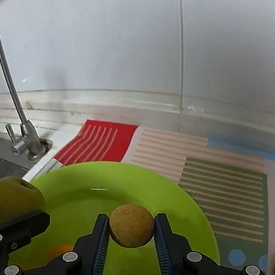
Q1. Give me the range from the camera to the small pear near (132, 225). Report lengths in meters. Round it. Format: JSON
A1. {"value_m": 0.10}

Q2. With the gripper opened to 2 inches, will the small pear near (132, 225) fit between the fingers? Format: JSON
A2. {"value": true}

